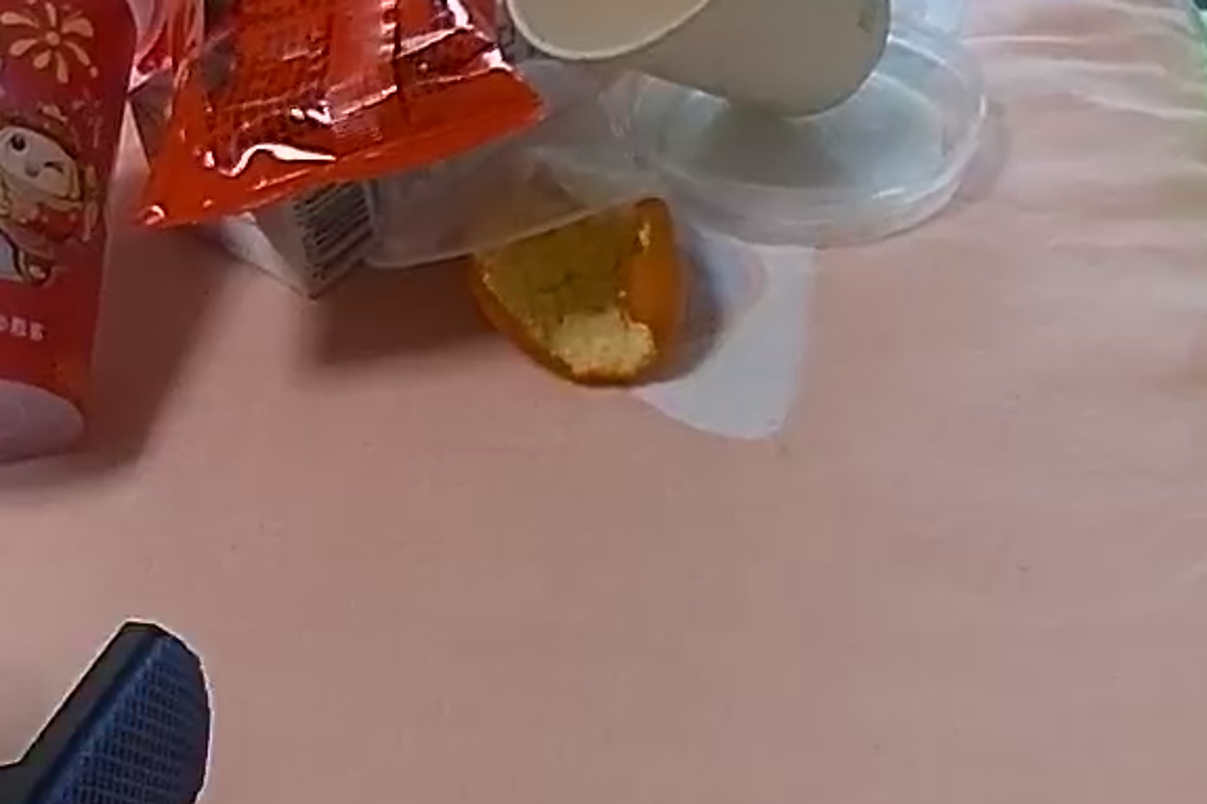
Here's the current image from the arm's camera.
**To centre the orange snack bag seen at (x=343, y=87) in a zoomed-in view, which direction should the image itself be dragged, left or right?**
Right

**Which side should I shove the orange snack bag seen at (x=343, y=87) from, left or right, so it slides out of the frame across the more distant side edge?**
Left

